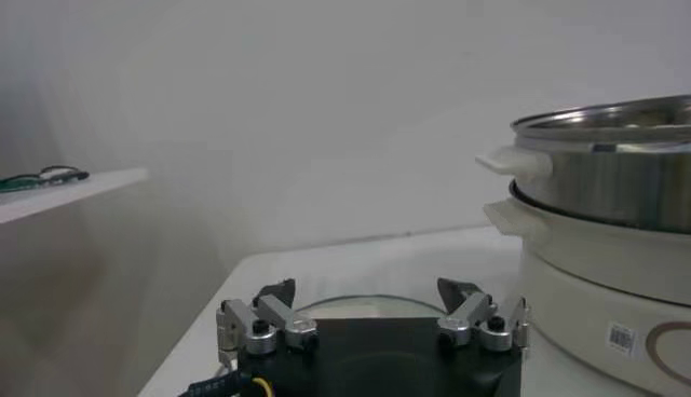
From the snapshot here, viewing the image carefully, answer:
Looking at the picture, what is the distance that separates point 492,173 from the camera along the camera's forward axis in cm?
67.5

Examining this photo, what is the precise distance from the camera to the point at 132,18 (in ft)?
2.053

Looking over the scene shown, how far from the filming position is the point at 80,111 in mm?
671

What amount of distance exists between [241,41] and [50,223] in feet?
1.816

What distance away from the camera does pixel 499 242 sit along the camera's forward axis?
2.024 ft

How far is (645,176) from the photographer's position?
241 millimetres

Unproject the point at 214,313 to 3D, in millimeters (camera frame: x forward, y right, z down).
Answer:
(516, -197, 163)

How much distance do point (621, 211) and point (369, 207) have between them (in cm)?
47.2

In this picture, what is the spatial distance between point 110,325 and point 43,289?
0.525ft

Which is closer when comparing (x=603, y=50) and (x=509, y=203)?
(x=509, y=203)

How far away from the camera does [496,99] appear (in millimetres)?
642

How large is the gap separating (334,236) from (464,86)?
37.6cm

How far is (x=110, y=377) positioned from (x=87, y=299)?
20.4 centimetres

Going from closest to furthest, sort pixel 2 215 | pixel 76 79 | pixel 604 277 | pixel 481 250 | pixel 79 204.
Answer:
1. pixel 604 277
2. pixel 2 215
3. pixel 481 250
4. pixel 76 79
5. pixel 79 204

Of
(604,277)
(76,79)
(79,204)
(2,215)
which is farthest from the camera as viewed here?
(79,204)

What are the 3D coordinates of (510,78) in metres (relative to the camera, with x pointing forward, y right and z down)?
(0.631, 0.288, -0.221)

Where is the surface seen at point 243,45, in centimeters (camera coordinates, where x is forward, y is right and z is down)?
(63.2, -18.9, -27.9)

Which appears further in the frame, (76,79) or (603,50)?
(76,79)

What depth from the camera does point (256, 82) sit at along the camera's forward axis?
648mm

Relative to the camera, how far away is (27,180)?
513mm

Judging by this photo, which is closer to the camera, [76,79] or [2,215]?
[2,215]

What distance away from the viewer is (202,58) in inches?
25.20

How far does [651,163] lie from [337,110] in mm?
497
